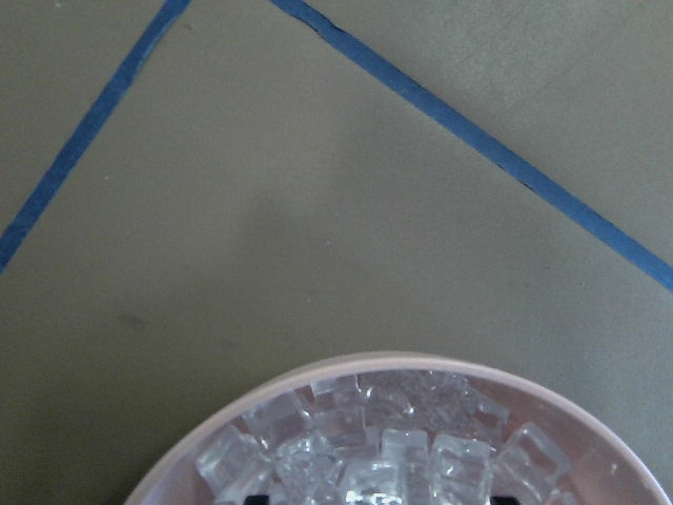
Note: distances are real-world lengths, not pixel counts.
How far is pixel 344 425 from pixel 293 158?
0.416 feet

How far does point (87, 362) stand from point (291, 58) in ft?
0.59

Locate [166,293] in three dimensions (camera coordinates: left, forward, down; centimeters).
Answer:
(8.5, 24.1, 2.1)

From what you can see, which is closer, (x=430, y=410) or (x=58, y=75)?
(x=430, y=410)

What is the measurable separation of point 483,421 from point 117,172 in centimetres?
20.3

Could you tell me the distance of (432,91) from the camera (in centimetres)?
24.1

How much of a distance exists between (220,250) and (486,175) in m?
0.14

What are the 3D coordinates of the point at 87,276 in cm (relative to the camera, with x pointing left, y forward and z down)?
(12.3, 23.9, 1.2)

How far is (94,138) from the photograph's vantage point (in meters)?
0.24

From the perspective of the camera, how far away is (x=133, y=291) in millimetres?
240

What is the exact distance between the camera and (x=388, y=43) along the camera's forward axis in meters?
0.24

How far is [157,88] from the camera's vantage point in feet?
0.78

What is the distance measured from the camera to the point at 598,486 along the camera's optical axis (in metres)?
0.18

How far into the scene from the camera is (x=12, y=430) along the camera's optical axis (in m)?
0.24

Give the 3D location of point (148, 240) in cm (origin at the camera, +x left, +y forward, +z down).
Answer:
(9.3, 23.9, -0.5)

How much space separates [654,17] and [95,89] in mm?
281

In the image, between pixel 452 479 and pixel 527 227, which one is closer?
pixel 452 479

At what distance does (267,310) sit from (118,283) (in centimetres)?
7.4

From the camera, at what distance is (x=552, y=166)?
24.6 cm

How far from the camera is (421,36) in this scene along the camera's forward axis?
24.0 centimetres
